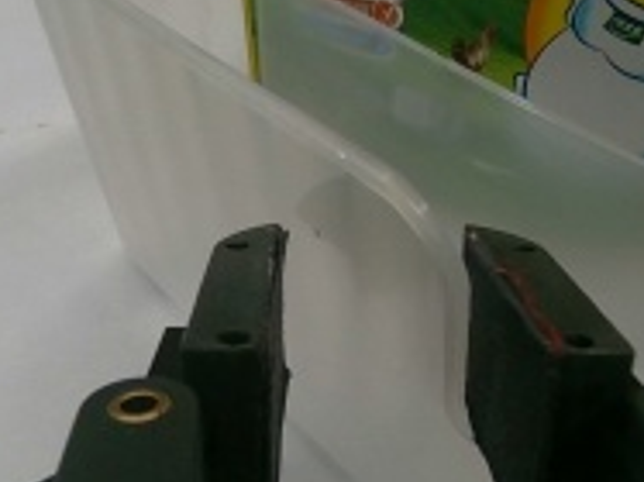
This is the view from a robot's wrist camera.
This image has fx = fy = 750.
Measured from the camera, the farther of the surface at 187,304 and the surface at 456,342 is the surface at 187,304.
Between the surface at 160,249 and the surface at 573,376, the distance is 124 mm.
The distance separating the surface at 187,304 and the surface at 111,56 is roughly 62 mm.
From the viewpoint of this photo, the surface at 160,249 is 180 mm away.
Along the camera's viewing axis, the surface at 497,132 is 150 mm out.
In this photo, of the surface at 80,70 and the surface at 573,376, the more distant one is the surface at 80,70.
